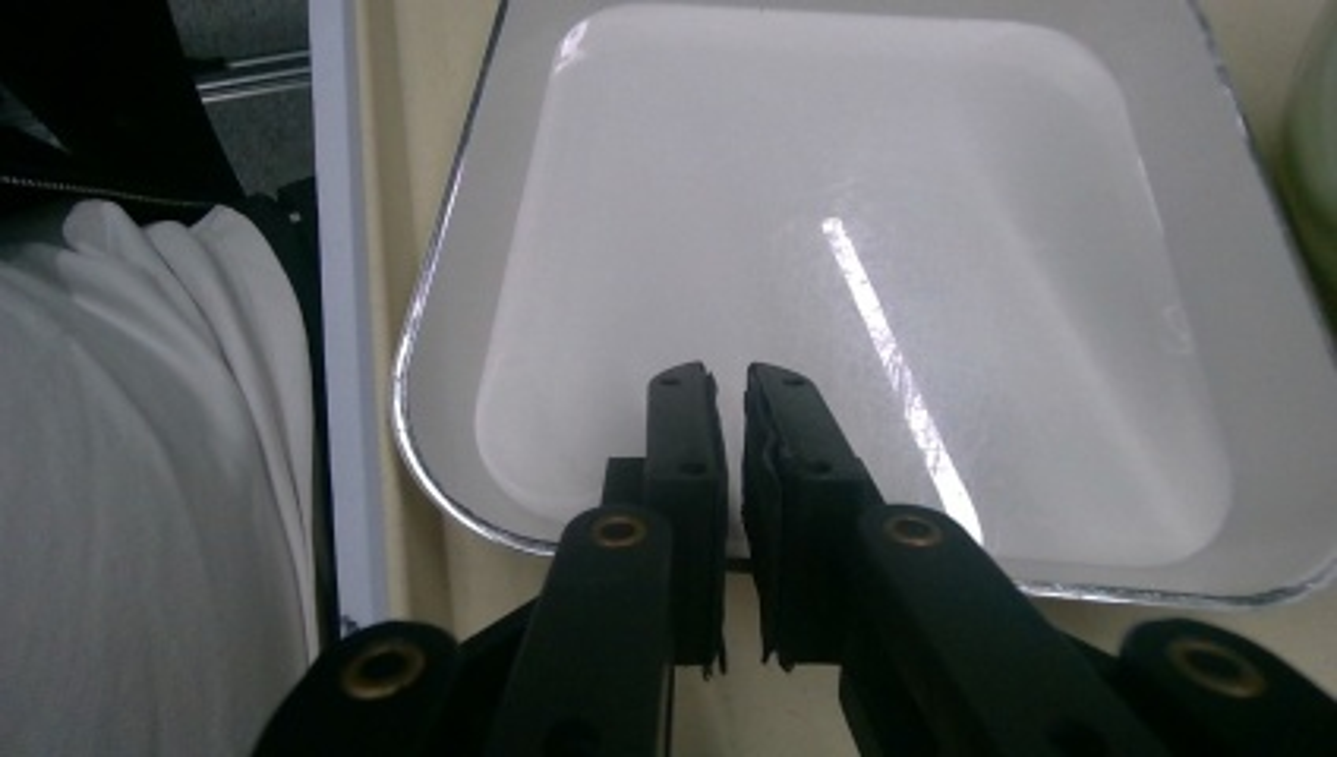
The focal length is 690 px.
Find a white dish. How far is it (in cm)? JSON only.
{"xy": [906, 197], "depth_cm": 14.7}
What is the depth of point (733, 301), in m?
0.136
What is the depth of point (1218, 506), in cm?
11.8
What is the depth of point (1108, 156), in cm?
15.1
